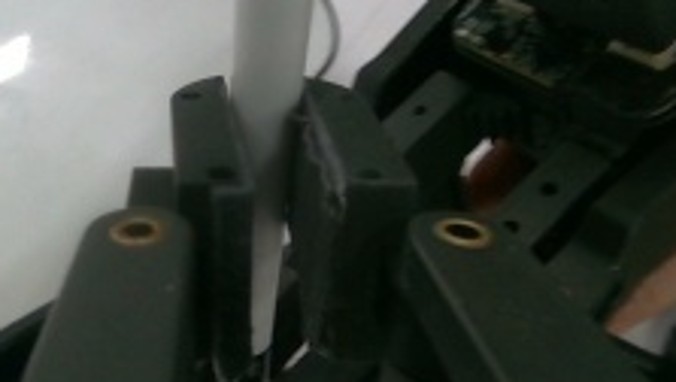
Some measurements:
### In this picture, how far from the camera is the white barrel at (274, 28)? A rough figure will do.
10 cm

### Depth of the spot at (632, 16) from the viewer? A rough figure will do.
14 cm

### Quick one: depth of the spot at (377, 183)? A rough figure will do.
9 cm

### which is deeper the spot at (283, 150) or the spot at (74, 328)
the spot at (283, 150)

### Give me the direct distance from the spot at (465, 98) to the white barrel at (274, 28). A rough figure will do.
9 cm

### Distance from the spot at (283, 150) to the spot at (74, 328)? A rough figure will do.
6 cm

